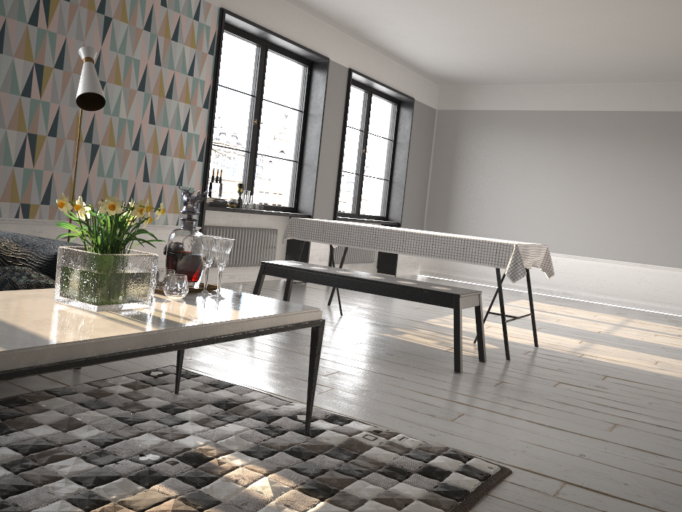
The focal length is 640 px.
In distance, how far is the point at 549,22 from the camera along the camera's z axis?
6.42m

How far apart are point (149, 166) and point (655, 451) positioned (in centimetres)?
423

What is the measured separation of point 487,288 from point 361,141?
8.96 ft

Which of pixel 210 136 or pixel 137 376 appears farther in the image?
pixel 210 136

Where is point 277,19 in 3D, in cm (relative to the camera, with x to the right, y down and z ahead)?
(-66, -244, 653)

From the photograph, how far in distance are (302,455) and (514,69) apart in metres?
7.41

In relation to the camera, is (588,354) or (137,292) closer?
(137,292)

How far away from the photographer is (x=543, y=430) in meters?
2.94

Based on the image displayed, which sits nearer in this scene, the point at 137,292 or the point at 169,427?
the point at 137,292

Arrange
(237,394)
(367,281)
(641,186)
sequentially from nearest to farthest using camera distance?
(237,394) → (367,281) → (641,186)

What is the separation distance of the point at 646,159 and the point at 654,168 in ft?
0.51

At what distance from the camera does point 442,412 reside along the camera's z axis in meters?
3.05

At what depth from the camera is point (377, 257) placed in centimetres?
963

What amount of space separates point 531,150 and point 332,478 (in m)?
8.05

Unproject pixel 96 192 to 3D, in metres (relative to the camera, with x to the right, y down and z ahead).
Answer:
(-1.90, -0.50, 4.99)

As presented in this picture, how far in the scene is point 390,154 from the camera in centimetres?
943

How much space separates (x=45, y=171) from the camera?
15.1 feet

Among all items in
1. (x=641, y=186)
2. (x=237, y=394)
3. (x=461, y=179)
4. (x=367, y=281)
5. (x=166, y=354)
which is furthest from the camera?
(x=461, y=179)

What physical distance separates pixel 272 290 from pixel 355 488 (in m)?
4.59

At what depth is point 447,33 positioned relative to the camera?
23.6ft

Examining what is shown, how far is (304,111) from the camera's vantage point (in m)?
7.45

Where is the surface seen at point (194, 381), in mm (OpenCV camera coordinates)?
(-687, 586, 3067)

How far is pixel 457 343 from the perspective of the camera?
12.7ft
